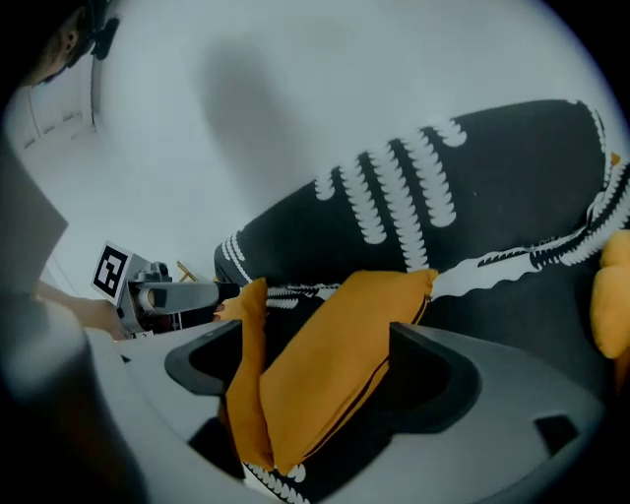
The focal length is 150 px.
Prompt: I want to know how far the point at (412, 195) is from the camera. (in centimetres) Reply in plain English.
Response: The point at (412, 195) is at a depth of 23.2 cm.

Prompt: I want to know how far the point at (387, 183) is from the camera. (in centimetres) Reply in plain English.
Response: The point at (387, 183) is at a depth of 24.6 cm.

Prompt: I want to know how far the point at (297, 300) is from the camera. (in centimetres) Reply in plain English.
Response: The point at (297, 300) is at a depth of 48.7 cm.

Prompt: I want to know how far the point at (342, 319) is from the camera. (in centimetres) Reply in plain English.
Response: The point at (342, 319) is at a depth of 22.8 cm.

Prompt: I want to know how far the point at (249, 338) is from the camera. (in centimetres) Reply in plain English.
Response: The point at (249, 338) is at a depth of 32.8 cm.

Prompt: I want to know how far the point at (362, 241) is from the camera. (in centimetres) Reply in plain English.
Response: The point at (362, 241) is at a depth of 32.1 cm.

